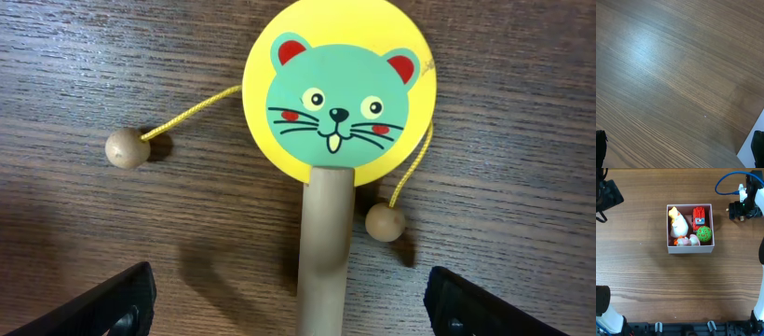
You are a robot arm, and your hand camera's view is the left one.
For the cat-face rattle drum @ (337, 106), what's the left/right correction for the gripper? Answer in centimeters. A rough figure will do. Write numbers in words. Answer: right one centimetre
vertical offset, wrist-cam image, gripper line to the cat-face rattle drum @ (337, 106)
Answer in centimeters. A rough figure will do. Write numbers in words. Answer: up five centimetres
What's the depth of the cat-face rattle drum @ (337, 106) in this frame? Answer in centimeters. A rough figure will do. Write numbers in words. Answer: eight centimetres
